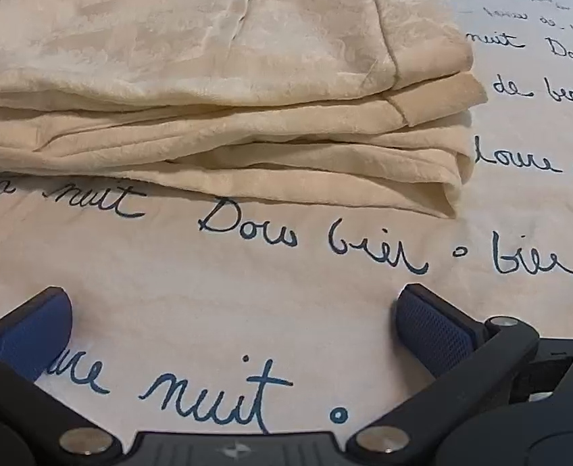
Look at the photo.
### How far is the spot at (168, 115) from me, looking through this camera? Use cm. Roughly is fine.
About 18 cm from the camera.

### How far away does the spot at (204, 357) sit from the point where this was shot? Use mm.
Looks like 136 mm.

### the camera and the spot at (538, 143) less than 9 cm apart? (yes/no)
no

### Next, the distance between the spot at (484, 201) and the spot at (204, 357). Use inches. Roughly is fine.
Looks like 5 in.

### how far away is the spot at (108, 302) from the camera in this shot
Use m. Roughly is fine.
0.15 m from the camera.

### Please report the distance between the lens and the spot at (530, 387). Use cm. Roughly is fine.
About 8 cm.

